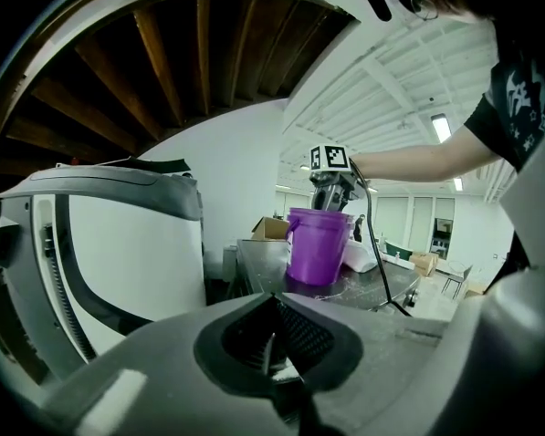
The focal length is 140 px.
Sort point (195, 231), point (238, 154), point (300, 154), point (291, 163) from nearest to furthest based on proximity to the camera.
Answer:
point (195, 231) → point (238, 154) → point (300, 154) → point (291, 163)

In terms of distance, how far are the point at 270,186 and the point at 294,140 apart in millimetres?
1692

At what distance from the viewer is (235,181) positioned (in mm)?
1453

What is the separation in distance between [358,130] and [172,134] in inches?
106.41

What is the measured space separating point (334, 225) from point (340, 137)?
9.195ft

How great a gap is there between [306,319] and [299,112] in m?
2.142

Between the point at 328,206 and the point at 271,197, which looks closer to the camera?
the point at 328,206

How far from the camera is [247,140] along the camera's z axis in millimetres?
1426

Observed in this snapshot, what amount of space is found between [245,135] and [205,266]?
156.2 centimetres

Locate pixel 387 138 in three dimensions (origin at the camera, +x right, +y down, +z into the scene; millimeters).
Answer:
(2028, -1439, 1846)

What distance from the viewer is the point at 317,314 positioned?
0.071 meters

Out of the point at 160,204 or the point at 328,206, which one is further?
the point at 328,206

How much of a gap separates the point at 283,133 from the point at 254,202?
151.8 centimetres

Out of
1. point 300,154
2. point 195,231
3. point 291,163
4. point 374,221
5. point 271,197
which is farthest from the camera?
point 374,221

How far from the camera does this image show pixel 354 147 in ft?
8.096

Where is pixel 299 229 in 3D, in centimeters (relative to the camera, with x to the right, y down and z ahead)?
(5.9, 2.4, 29.1)

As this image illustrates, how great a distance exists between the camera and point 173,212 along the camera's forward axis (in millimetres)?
245

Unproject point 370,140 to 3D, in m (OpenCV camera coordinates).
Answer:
(1.833, -1.473, 2.110)

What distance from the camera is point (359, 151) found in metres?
2.605

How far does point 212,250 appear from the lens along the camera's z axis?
145.5cm

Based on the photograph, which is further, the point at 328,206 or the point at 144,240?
the point at 328,206

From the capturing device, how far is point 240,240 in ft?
2.045
